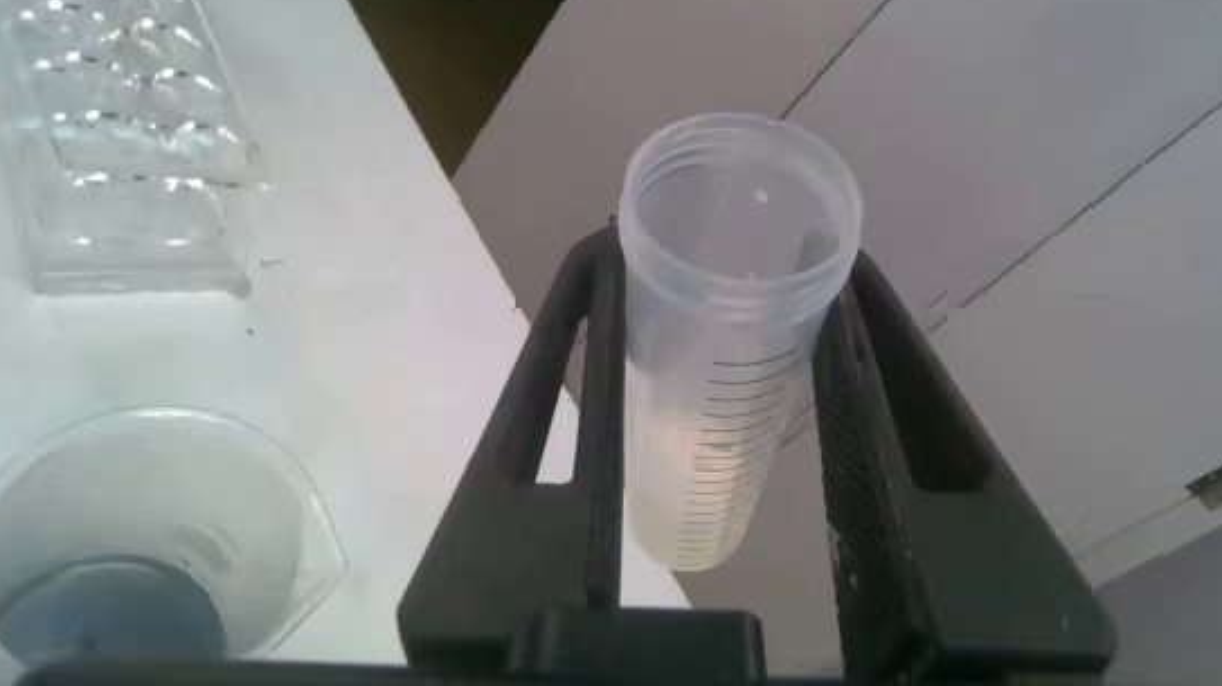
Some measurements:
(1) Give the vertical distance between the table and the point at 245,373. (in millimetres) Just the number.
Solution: 0
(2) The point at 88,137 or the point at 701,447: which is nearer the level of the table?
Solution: point at 88,137
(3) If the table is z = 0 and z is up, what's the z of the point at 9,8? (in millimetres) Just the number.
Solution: 52
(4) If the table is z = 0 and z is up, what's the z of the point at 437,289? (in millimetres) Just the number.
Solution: 0
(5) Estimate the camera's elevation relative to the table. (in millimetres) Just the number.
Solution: 304
